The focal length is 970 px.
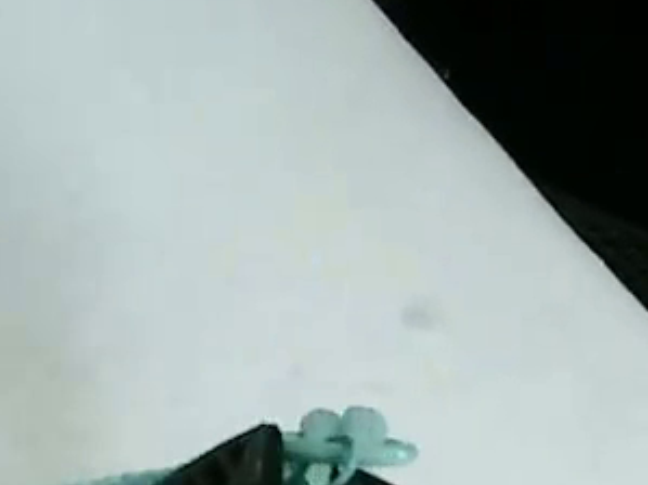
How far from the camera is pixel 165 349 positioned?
0.324 meters

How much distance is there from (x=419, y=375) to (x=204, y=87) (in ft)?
0.437

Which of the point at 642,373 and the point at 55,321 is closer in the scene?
the point at 55,321

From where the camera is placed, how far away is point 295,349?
0.343 m

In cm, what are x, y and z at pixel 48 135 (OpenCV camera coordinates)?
(-9.3, -3.6, 33.7)

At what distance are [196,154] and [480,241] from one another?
0.120 meters

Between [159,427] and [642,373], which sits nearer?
[159,427]

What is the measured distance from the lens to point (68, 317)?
0.315 m

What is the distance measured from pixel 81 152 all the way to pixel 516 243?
177 millimetres

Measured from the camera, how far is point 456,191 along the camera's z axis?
39.9cm

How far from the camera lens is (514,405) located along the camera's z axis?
1.217ft

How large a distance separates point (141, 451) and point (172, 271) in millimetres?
63

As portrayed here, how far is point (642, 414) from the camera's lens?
0.396 m

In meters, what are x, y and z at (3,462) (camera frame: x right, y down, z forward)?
(-0.095, 0.065, 0.289)

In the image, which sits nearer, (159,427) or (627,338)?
(159,427)

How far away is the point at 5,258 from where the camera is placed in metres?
0.314

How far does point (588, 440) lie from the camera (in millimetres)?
380

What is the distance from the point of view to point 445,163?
1.321 feet

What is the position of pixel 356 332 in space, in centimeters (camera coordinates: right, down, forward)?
(1.2, 3.3, 35.4)

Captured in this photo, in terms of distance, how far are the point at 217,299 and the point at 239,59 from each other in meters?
0.098

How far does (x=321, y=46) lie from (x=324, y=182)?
61 millimetres
